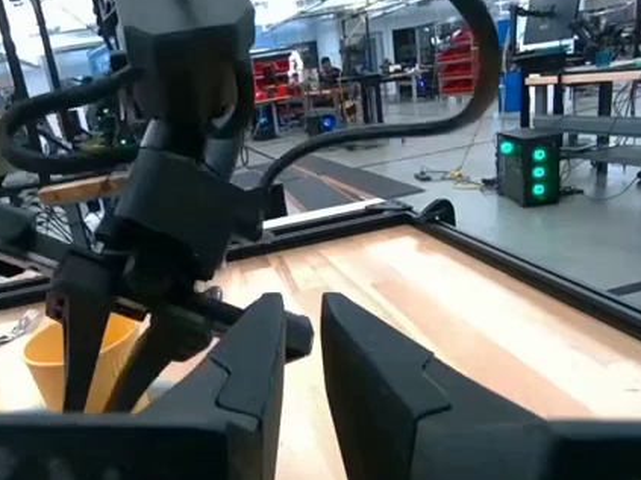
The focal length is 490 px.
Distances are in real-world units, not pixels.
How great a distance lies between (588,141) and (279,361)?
194.42 inches

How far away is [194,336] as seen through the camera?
24.1cm

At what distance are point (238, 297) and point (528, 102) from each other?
4496 millimetres

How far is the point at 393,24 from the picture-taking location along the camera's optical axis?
6.13 metres

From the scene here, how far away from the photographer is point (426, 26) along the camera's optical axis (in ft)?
20.41

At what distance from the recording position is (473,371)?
44.0 cm

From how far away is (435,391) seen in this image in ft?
0.22

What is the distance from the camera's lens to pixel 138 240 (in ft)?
0.74

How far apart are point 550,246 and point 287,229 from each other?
9.201 ft

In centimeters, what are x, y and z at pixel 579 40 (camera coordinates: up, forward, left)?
(152.6, 396.7, -195.2)

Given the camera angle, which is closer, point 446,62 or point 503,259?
point 503,259

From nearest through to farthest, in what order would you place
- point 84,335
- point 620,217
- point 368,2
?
point 84,335
point 620,217
point 368,2

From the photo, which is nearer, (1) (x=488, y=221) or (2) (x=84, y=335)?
(2) (x=84, y=335)

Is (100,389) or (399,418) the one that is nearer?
(399,418)

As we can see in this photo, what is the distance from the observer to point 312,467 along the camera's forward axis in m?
0.35

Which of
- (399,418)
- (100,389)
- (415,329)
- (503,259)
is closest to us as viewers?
(399,418)

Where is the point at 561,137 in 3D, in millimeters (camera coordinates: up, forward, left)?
(785, 3955, -1809)

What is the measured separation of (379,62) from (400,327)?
6171 mm

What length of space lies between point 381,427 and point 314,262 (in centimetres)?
65.7

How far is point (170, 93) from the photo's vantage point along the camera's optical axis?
0.21 m

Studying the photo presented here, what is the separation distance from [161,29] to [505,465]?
0.21m

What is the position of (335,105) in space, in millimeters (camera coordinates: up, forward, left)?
(1688, 6173, -166)

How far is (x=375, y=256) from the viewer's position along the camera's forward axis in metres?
0.73
